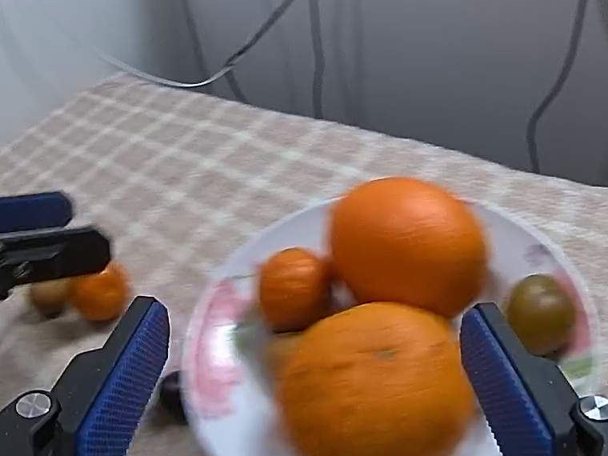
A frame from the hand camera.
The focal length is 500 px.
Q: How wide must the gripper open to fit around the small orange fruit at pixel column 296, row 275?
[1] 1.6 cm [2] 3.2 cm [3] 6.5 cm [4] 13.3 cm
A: [2] 3.2 cm
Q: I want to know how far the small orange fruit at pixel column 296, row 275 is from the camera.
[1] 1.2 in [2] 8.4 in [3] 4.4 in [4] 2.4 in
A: [2] 8.4 in
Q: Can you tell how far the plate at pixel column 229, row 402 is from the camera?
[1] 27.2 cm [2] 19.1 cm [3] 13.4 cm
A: [2] 19.1 cm
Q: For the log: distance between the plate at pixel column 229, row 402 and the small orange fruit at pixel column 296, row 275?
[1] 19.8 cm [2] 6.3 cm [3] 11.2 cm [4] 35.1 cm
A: [2] 6.3 cm
